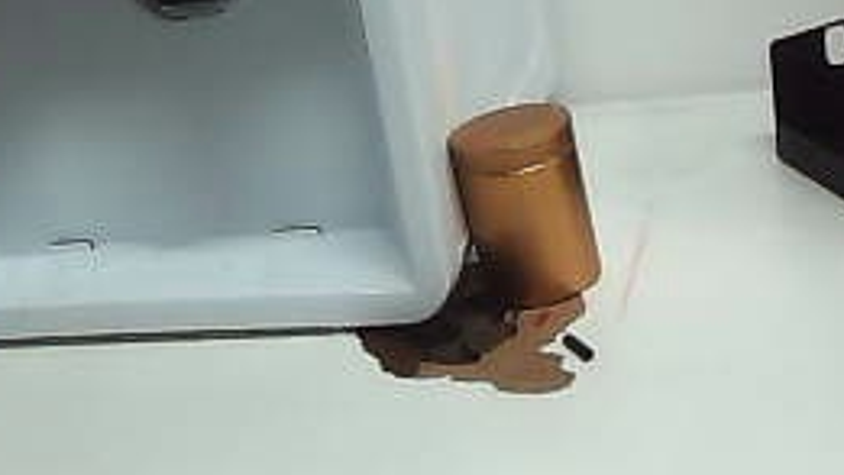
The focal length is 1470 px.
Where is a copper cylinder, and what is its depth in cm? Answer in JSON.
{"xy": [509, 153], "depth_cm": 54.0}
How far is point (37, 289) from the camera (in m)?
0.61
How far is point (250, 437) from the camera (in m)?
0.51
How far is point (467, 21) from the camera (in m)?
0.59
